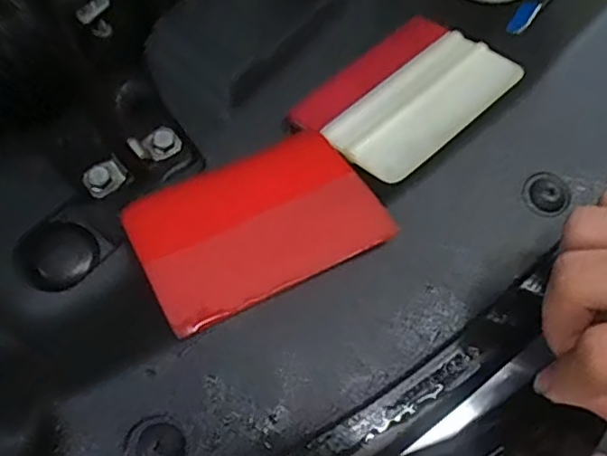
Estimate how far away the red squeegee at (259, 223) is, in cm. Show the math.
Opposite edges: (147, 279), (360, 177)
Physical size ≈ 10.4 cm
Apparent size = √((360 − 147)² + (279 − 177)²) = 236 px
Focal length ≈ 630 px
Depth = focal length × physical size ÷ apparent size = 630 × 10.4 ÷ 236 = 27.8 cm
